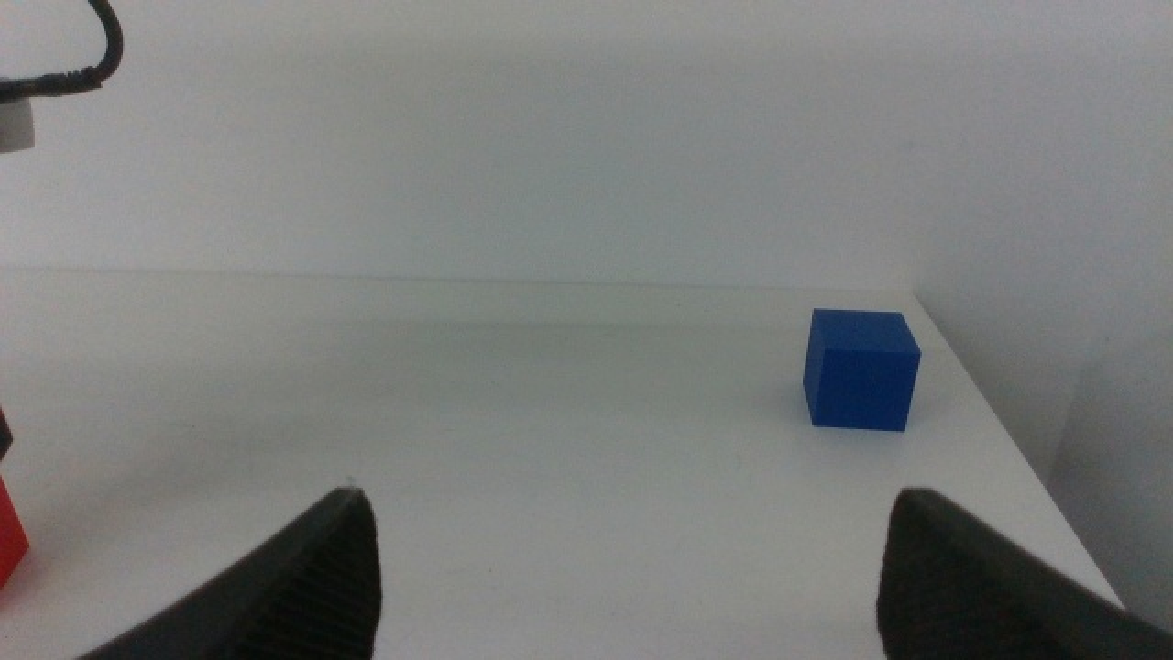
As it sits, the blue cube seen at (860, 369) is 5.4 cm tall.
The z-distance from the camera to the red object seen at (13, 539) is 36.0 cm.
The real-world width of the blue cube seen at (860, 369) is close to 5.9 cm.
